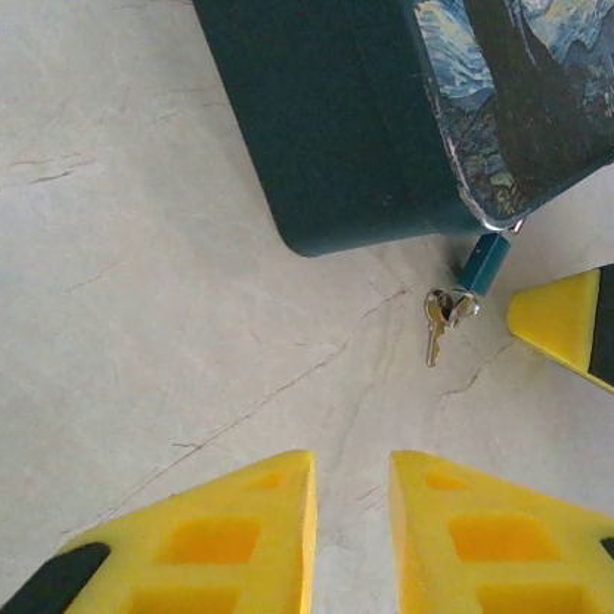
Q1. How far apart sideways are the gripper tips and the key @ (434, 304), and in what direction (cm)?
A1. 3.3 cm to the right.

Q2. How much approach distance remains between the fingertips and the key @ (434, 304) (cm)?
A2. About 13.1 cm, forward only.

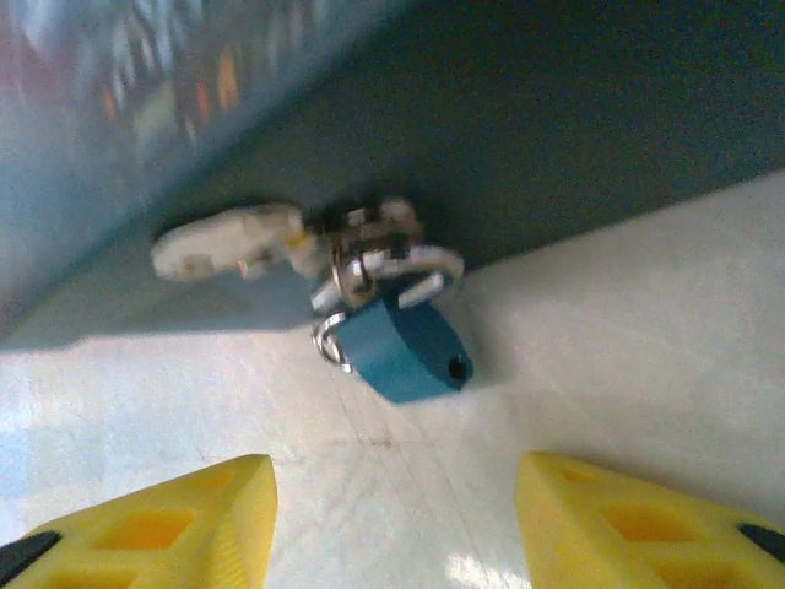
Q3. How far apart sideways are the gripper tips and the small teal padlock @ (421, 371), and in what direction (cm)?
A3. 0.5 cm to the right.

Q4. How much approach distance remains between the fingertips and the small teal padlock @ (421, 371) (cm)?
A4. About 0.7 cm, forward only.

